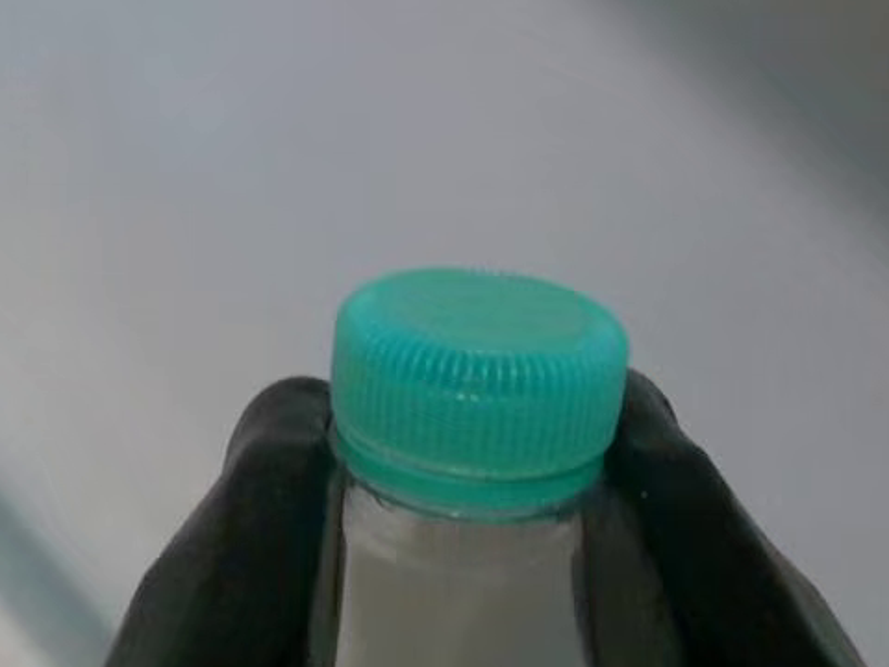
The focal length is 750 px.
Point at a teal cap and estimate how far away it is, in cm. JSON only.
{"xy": [476, 380], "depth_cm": 6.7}
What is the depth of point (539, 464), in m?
0.071
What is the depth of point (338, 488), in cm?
7.0
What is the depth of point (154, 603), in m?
0.061
